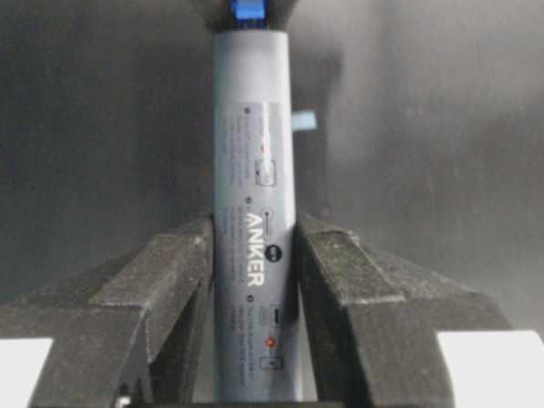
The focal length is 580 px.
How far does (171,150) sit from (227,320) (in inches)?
3.25

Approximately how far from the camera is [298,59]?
203mm

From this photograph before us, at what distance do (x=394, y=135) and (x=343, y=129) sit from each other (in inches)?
0.73

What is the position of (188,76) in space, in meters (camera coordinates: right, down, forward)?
(-0.029, -0.045, 0.202)

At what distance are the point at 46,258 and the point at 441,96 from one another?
0.493ft

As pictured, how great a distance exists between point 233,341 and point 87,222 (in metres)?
0.089

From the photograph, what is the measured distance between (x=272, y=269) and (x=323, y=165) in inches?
2.98

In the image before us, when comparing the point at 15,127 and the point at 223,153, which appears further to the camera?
the point at 15,127

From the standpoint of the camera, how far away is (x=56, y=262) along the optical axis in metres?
0.201

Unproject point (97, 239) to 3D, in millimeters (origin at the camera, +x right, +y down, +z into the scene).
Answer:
(-61, 12, 202)

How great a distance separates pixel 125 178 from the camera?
20.4 cm

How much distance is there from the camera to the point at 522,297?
0.673 ft

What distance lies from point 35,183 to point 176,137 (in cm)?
5.3

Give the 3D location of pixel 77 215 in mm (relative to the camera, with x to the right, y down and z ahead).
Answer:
(-68, 4, 203)

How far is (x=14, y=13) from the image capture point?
0.195 meters

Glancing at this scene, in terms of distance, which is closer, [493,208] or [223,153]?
[223,153]

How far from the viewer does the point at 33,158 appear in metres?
0.204

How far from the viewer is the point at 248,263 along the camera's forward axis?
14.0 centimetres

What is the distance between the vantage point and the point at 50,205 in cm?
20.3

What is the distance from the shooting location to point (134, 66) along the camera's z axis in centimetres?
20.3

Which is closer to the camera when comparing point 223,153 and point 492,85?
point 223,153
